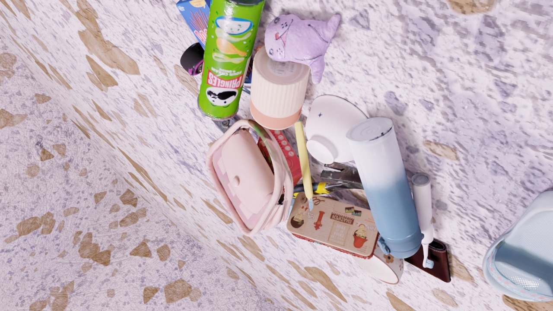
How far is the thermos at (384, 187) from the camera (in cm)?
57.4
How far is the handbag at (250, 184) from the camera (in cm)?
71.7
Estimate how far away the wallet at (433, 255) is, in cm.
73.7
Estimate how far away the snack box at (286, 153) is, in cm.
77.2
